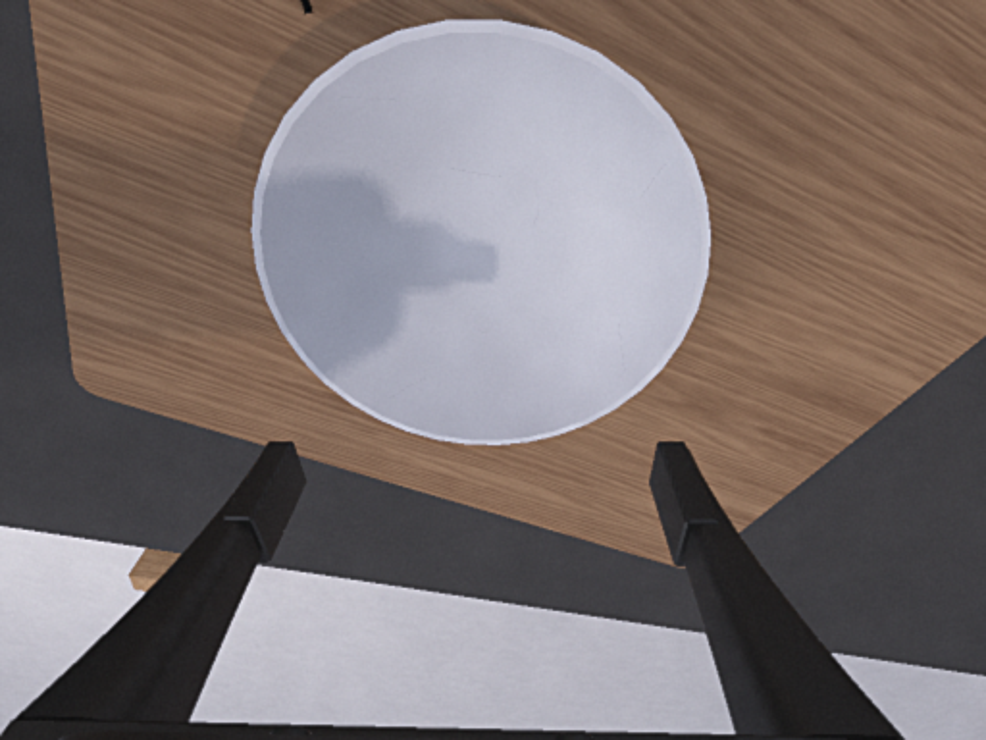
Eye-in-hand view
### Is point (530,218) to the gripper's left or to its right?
right

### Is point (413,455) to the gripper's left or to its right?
left

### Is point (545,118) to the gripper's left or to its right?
right

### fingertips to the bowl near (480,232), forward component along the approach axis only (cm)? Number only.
12.2

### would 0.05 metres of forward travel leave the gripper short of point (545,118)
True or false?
True.

